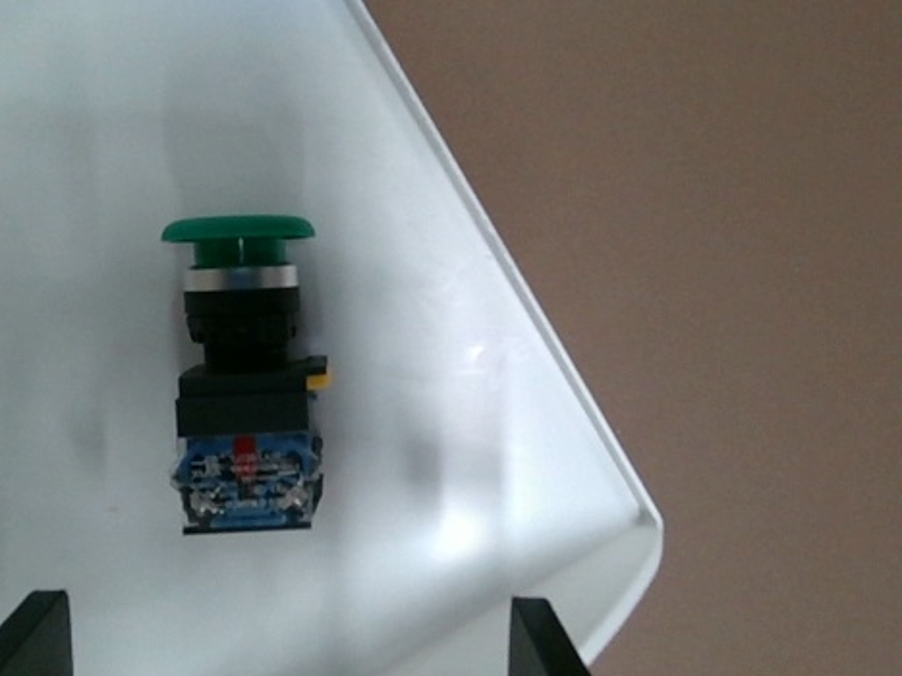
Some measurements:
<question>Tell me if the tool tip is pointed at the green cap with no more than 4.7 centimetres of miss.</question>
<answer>no</answer>
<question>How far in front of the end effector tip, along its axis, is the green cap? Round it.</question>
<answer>3 centimetres</answer>
